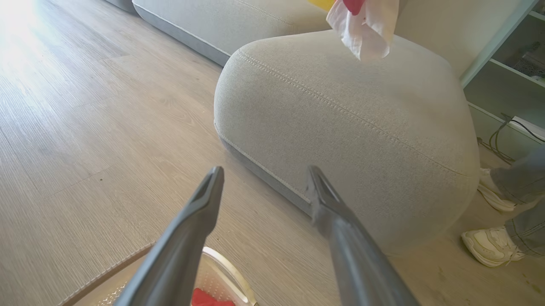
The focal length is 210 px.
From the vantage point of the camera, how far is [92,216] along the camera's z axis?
0.448 m

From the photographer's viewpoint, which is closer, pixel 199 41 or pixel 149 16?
pixel 199 41

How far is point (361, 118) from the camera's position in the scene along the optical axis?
357 mm

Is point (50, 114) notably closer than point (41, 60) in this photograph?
Yes

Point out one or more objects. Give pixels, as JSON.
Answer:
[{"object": "white-and-red cloth", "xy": [366, 29]}]

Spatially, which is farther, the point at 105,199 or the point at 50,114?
the point at 50,114

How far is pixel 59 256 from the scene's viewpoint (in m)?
0.383

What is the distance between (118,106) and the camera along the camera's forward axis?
71.3cm

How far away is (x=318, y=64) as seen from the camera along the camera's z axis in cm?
42.2

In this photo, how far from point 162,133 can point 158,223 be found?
313mm

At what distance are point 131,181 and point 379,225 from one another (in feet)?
1.929

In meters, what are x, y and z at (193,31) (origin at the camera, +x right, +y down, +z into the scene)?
(-0.377, -0.574, 1.018)

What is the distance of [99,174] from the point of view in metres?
0.522

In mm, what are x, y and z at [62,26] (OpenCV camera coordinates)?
(-1072, -621, 1016)

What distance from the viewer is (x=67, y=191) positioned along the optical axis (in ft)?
1.551

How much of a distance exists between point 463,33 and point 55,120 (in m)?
2.335

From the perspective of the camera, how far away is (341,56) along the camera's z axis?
1.501 feet

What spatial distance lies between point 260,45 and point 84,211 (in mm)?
539
